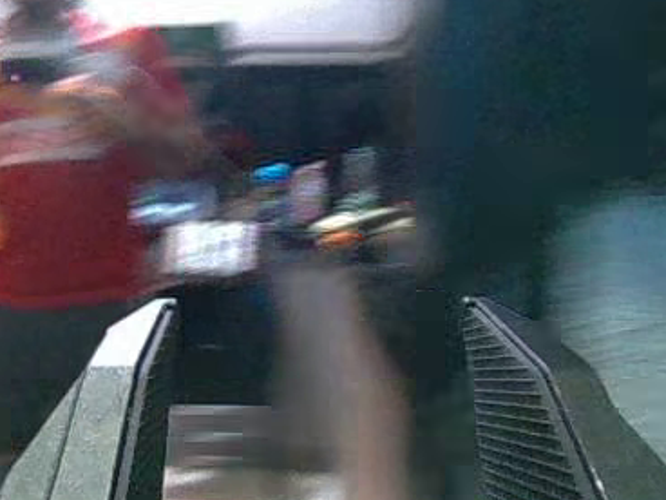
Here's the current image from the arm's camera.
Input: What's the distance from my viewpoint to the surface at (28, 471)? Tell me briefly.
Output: From where the picture was taken, the surface at (28, 471) is about 2.9 inches away.
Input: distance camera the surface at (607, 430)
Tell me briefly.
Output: From the viewpoint of this photo, the surface at (607, 430) is 3.2 inches away.
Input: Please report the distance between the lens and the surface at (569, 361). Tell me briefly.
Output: The surface at (569, 361) is at a depth of 3.5 inches.
